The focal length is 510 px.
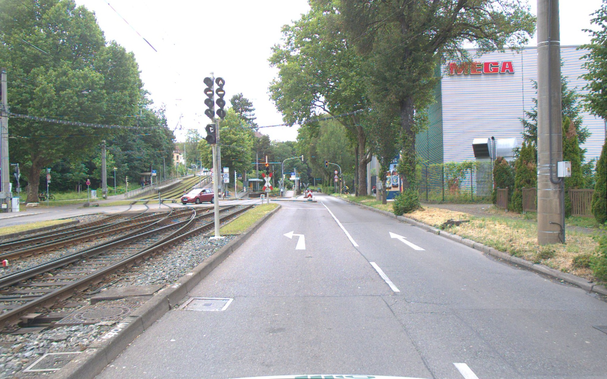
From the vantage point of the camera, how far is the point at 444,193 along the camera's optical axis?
37.0 m

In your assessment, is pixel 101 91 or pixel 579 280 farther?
pixel 101 91

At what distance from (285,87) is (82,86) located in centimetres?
2024

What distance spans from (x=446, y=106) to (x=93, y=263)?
1515 inches

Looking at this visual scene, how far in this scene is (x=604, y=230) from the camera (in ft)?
24.4

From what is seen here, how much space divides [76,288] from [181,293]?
180 cm

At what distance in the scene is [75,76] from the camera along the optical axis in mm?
49470

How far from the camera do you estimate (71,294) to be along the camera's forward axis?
7396 mm

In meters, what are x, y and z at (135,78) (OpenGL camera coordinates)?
(-19.74, 11.74, -58.18)

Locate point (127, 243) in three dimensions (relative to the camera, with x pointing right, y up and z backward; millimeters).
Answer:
(-5182, -1567, -14655)

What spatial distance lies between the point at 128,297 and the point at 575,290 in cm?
645

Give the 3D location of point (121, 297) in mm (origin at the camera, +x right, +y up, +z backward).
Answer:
(-2456, -1384, -6697)

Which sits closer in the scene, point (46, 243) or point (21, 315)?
point (21, 315)

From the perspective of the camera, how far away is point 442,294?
24.0 ft

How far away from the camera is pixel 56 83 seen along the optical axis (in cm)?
4821

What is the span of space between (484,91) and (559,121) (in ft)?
117

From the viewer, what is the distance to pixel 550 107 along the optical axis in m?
11.2

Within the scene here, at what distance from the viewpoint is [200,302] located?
6923 mm

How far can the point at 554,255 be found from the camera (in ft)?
32.0

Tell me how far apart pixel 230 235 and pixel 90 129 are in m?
40.8

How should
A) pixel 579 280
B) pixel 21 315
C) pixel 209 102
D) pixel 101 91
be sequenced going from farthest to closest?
1. pixel 101 91
2. pixel 209 102
3. pixel 579 280
4. pixel 21 315

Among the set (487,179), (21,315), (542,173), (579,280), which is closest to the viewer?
(21,315)

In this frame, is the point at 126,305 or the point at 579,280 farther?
the point at 579,280
